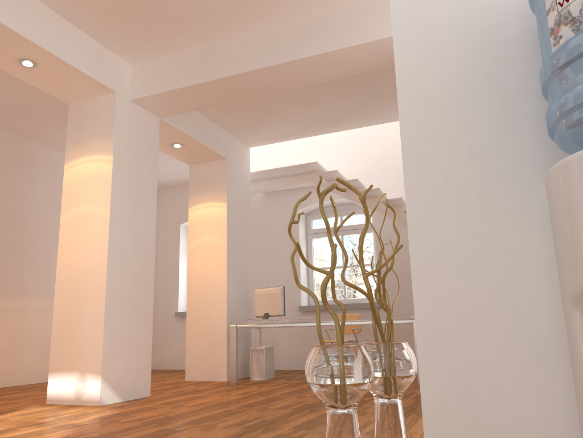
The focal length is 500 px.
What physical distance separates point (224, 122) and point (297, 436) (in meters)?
4.79

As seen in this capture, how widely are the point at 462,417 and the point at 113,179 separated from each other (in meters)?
4.32

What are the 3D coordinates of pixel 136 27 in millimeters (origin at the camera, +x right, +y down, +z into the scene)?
(-1438, -1783, 4698)

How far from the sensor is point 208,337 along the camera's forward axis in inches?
263

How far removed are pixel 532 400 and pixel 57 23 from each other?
15.5 ft

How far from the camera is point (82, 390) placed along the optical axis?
14.9 feet

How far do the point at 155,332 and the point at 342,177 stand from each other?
15.0ft

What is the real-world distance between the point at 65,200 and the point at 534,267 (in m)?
4.78

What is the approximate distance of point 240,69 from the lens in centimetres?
480

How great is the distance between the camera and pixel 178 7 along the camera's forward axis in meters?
4.43

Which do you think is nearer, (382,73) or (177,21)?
(177,21)

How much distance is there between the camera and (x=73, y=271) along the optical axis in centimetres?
485

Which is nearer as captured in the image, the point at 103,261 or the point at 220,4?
the point at 220,4

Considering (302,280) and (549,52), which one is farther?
(302,280)

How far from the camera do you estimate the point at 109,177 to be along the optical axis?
16.1ft

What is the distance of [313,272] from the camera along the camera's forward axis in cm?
868

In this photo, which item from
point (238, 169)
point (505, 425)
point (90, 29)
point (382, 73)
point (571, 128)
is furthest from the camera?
point (238, 169)

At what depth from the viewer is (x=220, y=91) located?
5.13 metres

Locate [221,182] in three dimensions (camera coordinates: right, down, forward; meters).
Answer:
(-0.98, -0.51, 7.06)

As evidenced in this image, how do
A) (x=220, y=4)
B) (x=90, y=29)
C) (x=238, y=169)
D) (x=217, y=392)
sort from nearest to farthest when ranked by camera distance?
(x=220, y=4) < (x=90, y=29) < (x=217, y=392) < (x=238, y=169)

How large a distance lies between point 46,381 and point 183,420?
447 centimetres

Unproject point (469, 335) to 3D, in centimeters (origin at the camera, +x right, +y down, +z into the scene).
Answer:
(46, 30, 131)

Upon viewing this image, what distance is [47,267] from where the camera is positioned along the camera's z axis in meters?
7.29
